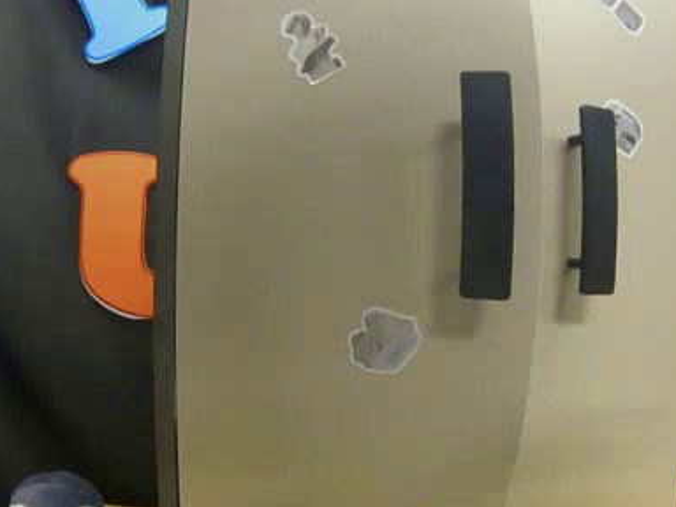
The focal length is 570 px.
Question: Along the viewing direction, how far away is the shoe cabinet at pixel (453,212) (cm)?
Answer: 33.3 cm

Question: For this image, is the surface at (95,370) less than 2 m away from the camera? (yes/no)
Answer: Yes

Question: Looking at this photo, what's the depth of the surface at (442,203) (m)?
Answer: 0.334 m

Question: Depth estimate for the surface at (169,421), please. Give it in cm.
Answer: 38.2 cm

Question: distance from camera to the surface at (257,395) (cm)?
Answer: 36.4 cm

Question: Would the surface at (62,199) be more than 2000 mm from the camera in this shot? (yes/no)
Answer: No

